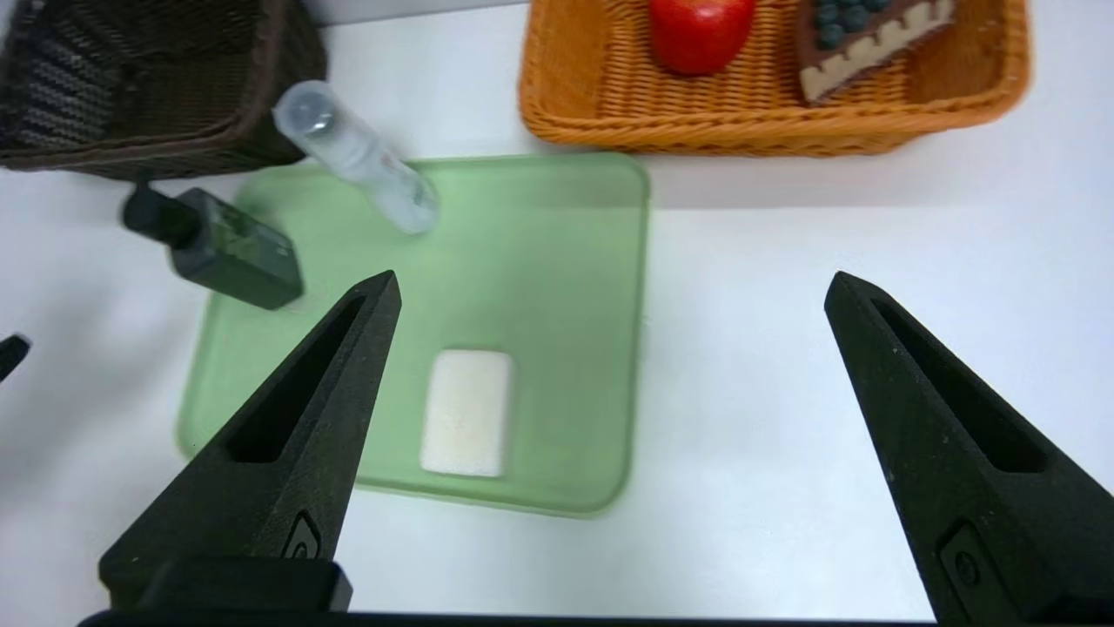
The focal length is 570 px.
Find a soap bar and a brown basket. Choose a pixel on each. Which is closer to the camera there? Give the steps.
Soap bar: pixel (470, 381), depth ≈ 39.7 cm
Brown basket: pixel (601, 98), depth ≈ 45.5 cm
Depths: 39.7 < 45.5
Closer: soap bar
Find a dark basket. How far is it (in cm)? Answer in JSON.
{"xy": [144, 81], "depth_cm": 59.5}
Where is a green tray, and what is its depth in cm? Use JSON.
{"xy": [520, 275], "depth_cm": 43.9}
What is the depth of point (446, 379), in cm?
40.1
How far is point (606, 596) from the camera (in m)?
0.36
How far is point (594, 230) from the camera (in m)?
0.43
